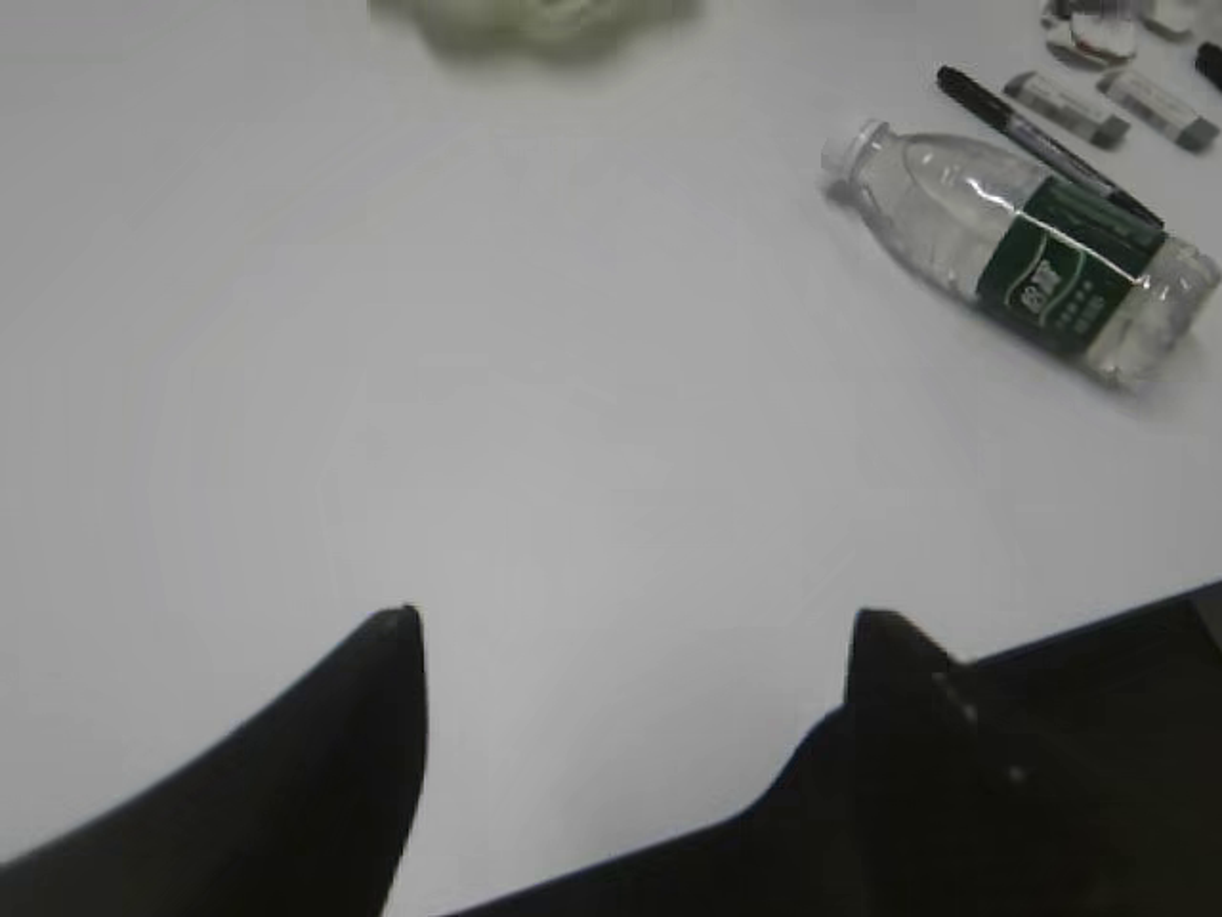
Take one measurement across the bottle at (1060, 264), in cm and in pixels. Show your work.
Actual size ≈ 16.7 cm
Opposite edges: (843, 142), (1184, 334)
Apparent size = √((1184 − 843)² + (334 − 142)²) = 391 px
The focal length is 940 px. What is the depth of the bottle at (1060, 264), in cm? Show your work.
Distance = focal length × actual size ÷ apparent size = 940 × 16.7 ÷ 391 = 40.1 cm
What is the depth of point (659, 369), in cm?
42.7
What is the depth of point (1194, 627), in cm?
36.6
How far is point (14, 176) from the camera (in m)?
0.493
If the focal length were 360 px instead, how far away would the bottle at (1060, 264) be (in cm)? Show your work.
Distance = focal length × actual size ÷ apparent size = 360 × 16.7 ÷ 391 = 15.4 cm
